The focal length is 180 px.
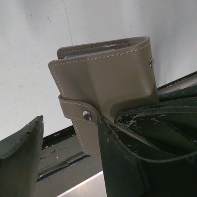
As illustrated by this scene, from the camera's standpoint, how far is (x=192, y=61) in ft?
1.560

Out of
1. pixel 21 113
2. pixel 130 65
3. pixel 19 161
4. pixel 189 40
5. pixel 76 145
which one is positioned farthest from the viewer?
pixel 189 40

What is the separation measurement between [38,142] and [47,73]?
0.548 feet

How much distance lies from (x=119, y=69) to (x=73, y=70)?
0.111 feet

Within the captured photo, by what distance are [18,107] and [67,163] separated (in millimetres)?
155

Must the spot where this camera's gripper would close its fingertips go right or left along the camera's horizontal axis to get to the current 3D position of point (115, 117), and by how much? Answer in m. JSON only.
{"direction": "right", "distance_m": 0.038}

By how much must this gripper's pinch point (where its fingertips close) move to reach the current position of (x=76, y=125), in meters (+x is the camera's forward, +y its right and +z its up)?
(0.015, 0.004, -0.005)

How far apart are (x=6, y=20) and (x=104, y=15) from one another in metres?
0.157

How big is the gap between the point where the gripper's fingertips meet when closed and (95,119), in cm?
2.1

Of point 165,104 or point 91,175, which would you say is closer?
point 165,104

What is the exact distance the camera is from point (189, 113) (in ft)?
0.390

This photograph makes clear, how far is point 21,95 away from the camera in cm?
25.6

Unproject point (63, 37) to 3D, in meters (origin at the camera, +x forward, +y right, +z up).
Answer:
(0.269, -0.054, 0.095)

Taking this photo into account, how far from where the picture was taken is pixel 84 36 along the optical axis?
28.9 centimetres

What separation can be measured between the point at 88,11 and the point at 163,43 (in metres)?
0.196

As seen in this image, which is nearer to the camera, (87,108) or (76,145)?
(87,108)

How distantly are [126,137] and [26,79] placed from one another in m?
0.203

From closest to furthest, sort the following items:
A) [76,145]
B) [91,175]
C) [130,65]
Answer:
1. [130,65]
2. [76,145]
3. [91,175]

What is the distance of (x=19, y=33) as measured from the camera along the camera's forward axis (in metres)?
0.231

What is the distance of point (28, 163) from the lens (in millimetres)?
93

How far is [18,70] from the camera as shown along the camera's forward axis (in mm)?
244

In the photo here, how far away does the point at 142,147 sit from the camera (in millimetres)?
87

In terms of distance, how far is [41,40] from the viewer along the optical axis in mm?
251

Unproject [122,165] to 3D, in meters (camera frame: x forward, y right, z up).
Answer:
(0.078, 0.010, -0.029)

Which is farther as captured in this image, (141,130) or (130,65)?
(141,130)

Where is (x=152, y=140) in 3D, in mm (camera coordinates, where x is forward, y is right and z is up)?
(141, 40, -32)

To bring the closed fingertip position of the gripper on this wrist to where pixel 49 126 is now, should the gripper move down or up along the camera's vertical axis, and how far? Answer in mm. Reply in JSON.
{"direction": "down", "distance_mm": 29}
